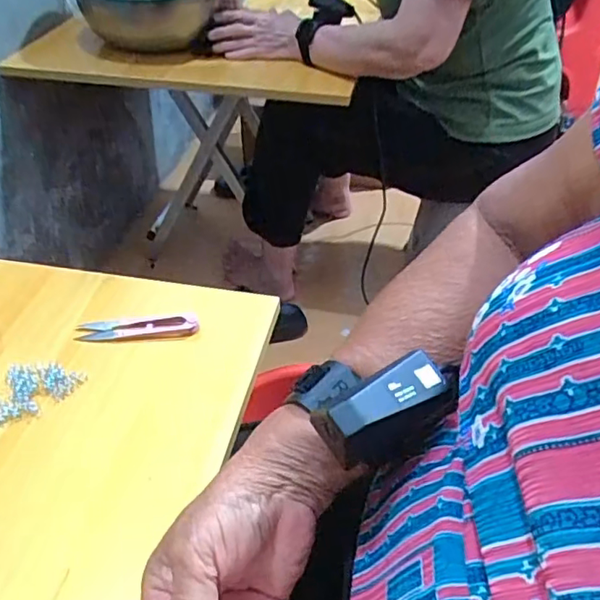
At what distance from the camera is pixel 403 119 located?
0.987 m

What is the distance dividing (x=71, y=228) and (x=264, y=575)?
1035 mm

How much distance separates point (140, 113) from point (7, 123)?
0.465m

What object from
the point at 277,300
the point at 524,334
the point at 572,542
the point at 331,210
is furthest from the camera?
the point at 331,210

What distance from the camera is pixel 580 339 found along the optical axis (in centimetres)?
19.0

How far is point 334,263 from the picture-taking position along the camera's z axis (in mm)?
1444

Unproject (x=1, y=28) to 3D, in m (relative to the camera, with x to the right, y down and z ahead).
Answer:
(-0.468, -0.422, 0.900)

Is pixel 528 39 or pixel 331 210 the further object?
pixel 331 210

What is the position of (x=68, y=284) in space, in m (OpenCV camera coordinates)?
(-0.218, -0.015, 0.526)

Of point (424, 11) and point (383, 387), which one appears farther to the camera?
point (424, 11)

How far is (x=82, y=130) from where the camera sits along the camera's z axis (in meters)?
1.313

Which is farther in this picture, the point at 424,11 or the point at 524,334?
the point at 424,11

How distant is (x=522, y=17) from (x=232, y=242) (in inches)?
28.85

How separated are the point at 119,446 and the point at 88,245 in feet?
2.958

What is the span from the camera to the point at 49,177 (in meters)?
1.121

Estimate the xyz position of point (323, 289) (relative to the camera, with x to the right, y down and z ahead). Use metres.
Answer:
(0.055, -0.024, 1.400)

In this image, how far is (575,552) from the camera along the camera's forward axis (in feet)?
0.538

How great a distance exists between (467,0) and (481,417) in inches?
30.13

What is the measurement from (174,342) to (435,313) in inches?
9.22

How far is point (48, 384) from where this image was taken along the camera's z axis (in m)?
0.428

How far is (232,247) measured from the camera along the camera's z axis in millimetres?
1350

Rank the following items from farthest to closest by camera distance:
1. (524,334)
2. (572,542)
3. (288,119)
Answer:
(288,119) → (524,334) → (572,542)

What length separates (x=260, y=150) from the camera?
1314 mm
